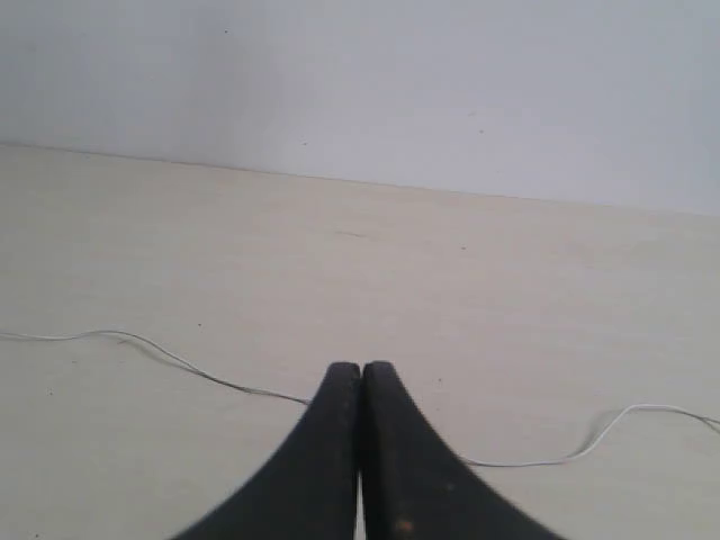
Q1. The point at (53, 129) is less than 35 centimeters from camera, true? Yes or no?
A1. no

